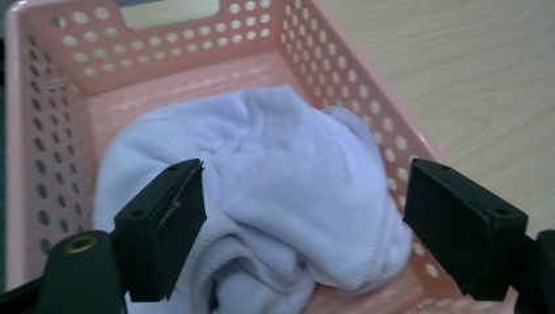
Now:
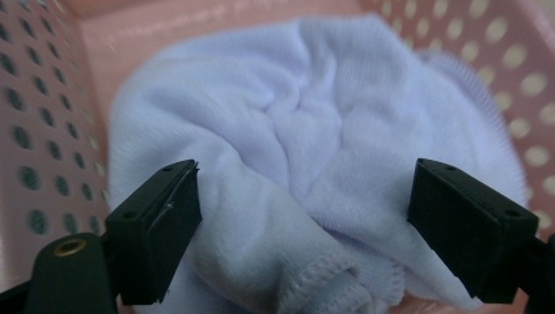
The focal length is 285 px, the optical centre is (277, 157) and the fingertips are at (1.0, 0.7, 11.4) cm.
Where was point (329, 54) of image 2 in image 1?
[259, 111]
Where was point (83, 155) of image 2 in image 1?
[79, 185]
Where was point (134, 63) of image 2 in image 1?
[123, 124]
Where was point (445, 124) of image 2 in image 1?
[326, 152]
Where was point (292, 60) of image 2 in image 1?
[237, 117]
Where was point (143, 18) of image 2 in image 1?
[134, 94]
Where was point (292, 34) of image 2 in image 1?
[237, 99]
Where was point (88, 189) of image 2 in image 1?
[79, 207]
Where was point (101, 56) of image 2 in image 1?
[100, 121]
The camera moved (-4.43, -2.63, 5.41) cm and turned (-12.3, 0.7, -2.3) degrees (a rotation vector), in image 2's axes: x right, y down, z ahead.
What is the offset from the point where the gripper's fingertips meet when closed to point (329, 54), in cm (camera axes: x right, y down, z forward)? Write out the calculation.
Match in image 1: (259, 111)
Lens distortion: small
With the camera's turn undone = (259, 111) rotated by (12.3, -0.7, 2.3) degrees = (258, 44)
Parallax in x = 258 - 329 = -71 px
Pixels from centre = 258 - 277 = -19 px
Depth = (focal length * move right - pixels from centre * move ahead) / parallax = (285 * (-4.43) - (-19) * 5.41) / (-71) = (-1262.55 - (-102.79)) / (-71) = -1159.76 / (-71) = 16.3 cm
Right of the camera = (x - centre x) * depth / focal length = (329 - 277) * 16.3 / 285 = 3.0 cm
Down from the camera = (y - centre y) * depth / focal length = (54 - 157) * 16.3 / 285 = -5.9 cm
From the fingertips = (right, down, depth) - fingertips = (3.0, -5.9, 16.3) - (1.0, 0.7, 11.4) = (2.0, -6.6, 4.9) cm
Between the fingers? no
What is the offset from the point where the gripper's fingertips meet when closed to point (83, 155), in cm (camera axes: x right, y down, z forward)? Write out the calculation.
Match in image 1: (79, 185)
Lens distortion: small
With the camera's turn undone = (79, 185) rotated by (12.3, -0.7, 2.3) degrees = (73, 115)
Parallax in y = 115 - 155 = -40 px
Pixels from centre = 115 - 157 = -42 px
Depth = (focal length * move down - pixels from centre * move ahead) / parallax = (285 * (-2.63) - (-42) * 5.41) / (-40) = (-749.55 - (-227.22)) / (-40) = -522.33 / (-40) = 13.1 cm
Right of the camera = (x - centre x) * depth / focal length = (83 - 277) * 13.1 / 285 = -8.9 cm
Down from the camera = (y - centre y) * depth / focal length = (155 - 157) * 13.1 / 285 = -0.1 cm
From the fingertips = (right, down, depth) - fingertips = (-8.9, -0.1, 13.1) - (1.0, 0.7, 11.4) = (-9.9, -0.8, 1.7) cm
Between the fingers? no
